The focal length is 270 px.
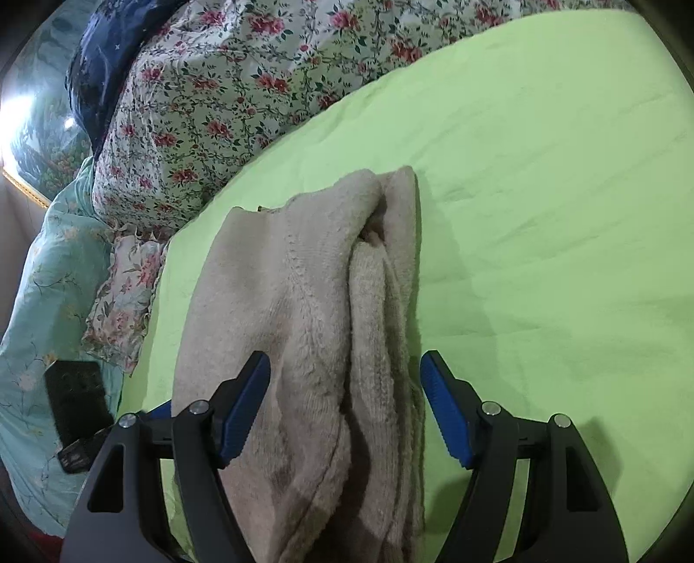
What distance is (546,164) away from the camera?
122mm

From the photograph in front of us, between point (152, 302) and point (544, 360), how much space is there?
2.684ft

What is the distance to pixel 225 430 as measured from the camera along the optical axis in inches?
2.57

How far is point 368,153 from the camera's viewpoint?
25.0 centimetres

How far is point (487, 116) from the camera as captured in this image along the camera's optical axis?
0.16 m

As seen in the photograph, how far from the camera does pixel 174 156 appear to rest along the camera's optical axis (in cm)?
40.4

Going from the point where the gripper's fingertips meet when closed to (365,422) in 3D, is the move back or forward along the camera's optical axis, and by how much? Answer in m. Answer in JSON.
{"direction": "back", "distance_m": 0.026}

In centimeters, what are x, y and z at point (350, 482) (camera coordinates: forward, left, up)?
(9.5, -0.3, -8.8)

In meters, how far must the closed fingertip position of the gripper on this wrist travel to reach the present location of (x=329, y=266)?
0.05

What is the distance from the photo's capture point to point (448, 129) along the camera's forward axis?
0.19 m

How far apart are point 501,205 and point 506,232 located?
2.0 cm

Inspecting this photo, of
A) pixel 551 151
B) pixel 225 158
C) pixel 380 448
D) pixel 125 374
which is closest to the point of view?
pixel 380 448

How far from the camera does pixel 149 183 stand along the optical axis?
17.83 inches

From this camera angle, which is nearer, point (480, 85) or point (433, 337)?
point (433, 337)

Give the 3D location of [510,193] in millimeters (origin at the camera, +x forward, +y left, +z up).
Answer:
(137, -104, 58)

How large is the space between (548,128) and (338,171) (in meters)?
0.21

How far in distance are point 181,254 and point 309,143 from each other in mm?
402

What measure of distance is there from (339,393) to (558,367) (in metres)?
0.10

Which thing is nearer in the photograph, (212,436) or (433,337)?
(212,436)

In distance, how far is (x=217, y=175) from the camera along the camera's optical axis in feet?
1.56

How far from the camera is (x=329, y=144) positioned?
1.008 feet

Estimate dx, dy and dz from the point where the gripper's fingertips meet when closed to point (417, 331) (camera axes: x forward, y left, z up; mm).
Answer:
(19, -41, 10)

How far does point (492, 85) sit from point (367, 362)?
0.854 feet

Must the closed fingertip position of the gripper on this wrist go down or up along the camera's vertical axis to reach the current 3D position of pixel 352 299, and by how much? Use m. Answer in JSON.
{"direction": "up", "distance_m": 0.030}

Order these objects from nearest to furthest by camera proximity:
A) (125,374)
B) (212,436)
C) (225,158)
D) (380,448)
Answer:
(212,436)
(380,448)
(225,158)
(125,374)

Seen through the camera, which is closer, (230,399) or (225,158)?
(230,399)

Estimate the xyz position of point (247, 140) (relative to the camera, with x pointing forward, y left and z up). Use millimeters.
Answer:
(411, 176, 265)
